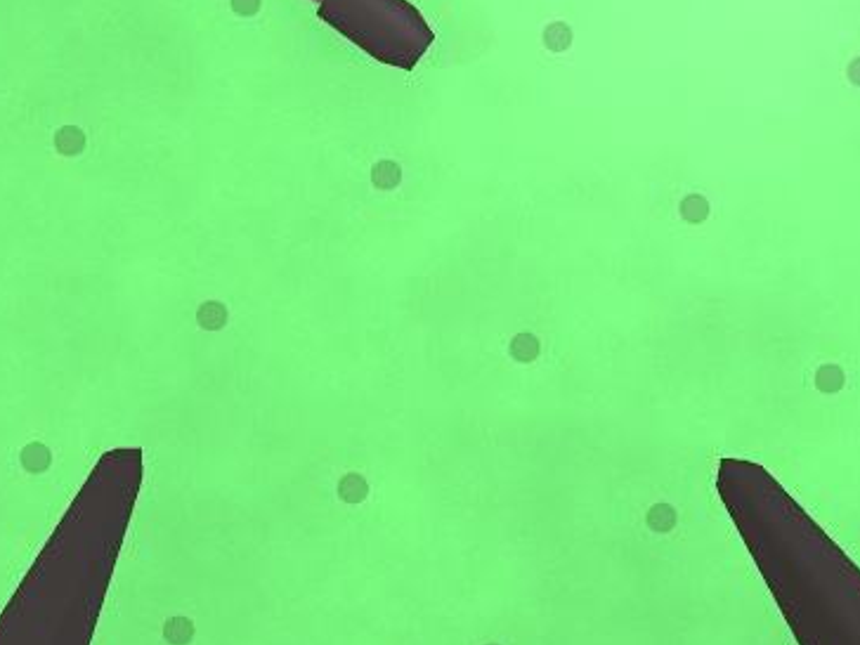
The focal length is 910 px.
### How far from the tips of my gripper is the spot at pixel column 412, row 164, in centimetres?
11.5 cm

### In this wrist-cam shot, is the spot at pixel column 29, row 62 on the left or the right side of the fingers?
Left

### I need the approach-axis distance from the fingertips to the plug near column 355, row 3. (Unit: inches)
4.4 in

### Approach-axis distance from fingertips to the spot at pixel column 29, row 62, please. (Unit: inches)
4.7 in

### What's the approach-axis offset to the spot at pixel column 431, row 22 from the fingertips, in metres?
0.126 m

